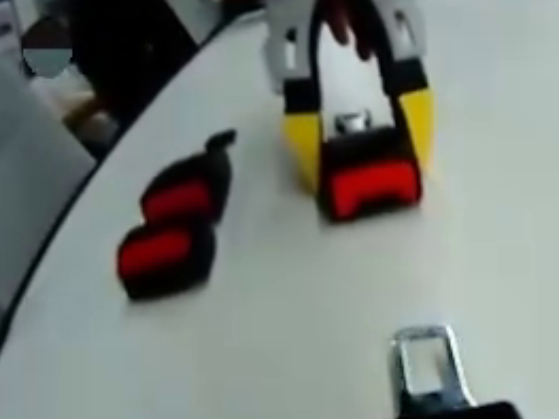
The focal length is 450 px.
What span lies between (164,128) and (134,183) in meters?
0.134

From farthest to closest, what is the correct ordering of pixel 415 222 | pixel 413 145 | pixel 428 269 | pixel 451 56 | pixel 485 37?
pixel 485 37
pixel 451 56
pixel 413 145
pixel 415 222
pixel 428 269

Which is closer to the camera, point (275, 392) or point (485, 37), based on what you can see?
point (275, 392)

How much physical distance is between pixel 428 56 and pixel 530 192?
320 mm

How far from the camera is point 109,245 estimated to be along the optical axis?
0.308 m

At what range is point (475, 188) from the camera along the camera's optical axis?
23.4 cm

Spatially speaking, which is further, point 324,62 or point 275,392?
point 324,62

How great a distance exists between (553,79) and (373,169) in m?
0.275

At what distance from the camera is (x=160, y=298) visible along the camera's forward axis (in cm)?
23.5

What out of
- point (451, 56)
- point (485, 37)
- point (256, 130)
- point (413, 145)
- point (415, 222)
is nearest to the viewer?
point (415, 222)

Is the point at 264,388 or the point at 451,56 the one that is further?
the point at 451,56

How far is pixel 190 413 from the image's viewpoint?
166 mm

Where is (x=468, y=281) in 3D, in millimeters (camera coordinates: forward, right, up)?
(177, 80, -30)

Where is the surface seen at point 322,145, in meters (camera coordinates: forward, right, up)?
(0.255, 0.023, 0.036)

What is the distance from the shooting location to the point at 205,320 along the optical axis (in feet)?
0.688

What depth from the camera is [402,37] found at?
0.247 meters

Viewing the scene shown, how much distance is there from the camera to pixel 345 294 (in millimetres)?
194

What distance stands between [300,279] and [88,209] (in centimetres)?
25.6

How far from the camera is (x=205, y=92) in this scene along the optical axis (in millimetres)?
593

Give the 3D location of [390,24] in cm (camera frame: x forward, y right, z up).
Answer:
(24.5, 5.6, 11.0)

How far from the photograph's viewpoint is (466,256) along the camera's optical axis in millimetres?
191

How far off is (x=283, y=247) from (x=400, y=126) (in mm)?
95

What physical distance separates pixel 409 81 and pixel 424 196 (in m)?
0.068
